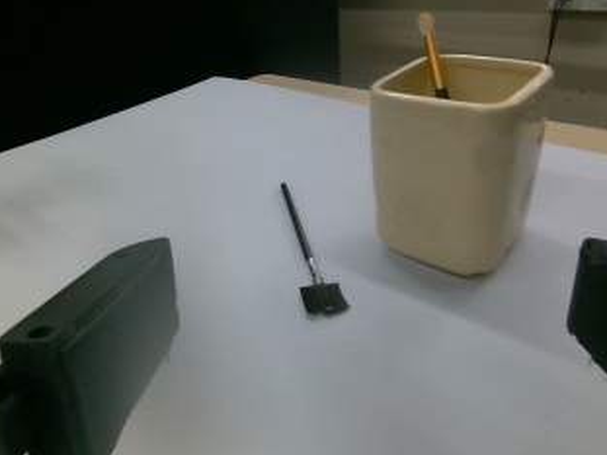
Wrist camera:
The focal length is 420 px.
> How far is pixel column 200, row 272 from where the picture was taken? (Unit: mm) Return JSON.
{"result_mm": 297}
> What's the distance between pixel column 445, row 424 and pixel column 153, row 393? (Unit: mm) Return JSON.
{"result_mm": 145}
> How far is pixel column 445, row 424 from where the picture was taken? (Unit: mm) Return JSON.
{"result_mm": 183}
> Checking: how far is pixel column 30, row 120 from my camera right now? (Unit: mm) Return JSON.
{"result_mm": 793}
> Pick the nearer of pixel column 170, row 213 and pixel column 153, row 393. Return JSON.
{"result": "pixel column 153, row 393"}
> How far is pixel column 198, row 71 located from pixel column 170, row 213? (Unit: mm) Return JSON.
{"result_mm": 772}
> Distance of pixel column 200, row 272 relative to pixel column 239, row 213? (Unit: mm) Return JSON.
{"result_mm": 72}
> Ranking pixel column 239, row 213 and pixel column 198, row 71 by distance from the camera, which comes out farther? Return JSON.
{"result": "pixel column 198, row 71"}
